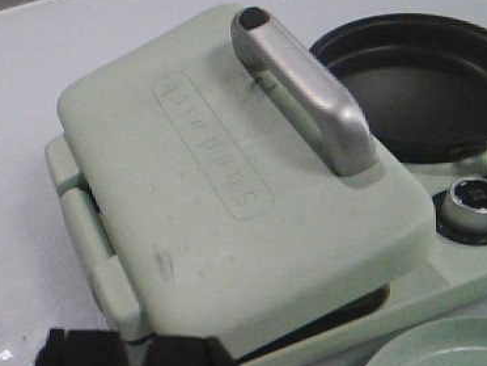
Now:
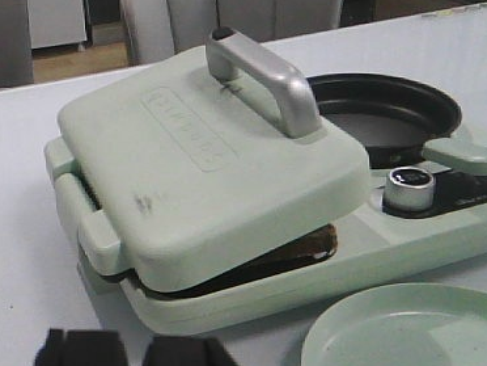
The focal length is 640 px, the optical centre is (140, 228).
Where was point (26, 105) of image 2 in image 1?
[22, 36]
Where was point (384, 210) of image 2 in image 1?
[442, 233]
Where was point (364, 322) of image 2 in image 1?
[414, 362]
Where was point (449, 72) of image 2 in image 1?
out of view
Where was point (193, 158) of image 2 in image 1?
[220, 194]
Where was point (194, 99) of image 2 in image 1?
[218, 96]
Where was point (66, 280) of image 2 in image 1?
[82, 297]
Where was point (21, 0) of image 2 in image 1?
out of view
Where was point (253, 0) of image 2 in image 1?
out of view
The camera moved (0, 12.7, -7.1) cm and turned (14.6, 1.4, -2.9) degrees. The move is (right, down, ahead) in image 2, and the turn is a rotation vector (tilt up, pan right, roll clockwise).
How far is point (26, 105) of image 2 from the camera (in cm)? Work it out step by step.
Same point in image 1: (22, 36)
Lens distortion: small
Without the rotation = (22, 36) rotated by (-14.6, -1.4, 2.9) degrees = (17, 198)
Shift in y = 198 − 105 = 93 px
Pixels from centre = 198 − 228 = -30 px
Depth = (focal length × move down − pixels from centre × move ahead) ÷ shift = (640 × 12.7 − (-30) × (-7.1)) ÷ 93 = (8128 − 213) ÷ 93 = 7915 ÷ 93 = 85.1 cm
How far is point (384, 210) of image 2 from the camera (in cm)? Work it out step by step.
Same point in image 1: (442, 233)
Lens distortion: small
Without the rotation = (442, 233) rotated by (-14.6, -1.4, 2.9) degrees = (429, 415)
Shift in y = 415 − 210 = 205 px
Pixels from centre = 415 − 228 = 187 px
Depth = (focal length × move down − pixels from centre × move ahead) ÷ shift = (640 × 12.7 − 187 × (-7.1)) ÷ 205 = (8128 − (-1327.7)) ÷ 205 = 9455.7 ÷ 205 = 46.1 cm
